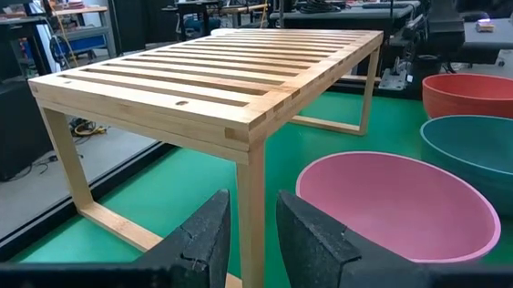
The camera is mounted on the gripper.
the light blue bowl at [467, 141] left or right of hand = right
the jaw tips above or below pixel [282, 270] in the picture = above
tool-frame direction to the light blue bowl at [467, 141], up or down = down
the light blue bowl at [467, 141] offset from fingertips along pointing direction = 292 millimeters
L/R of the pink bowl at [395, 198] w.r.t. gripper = right
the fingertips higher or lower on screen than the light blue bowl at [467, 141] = lower
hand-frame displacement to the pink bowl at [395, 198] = right 159 millimeters; down 91 millimeters; forward 166 millimeters
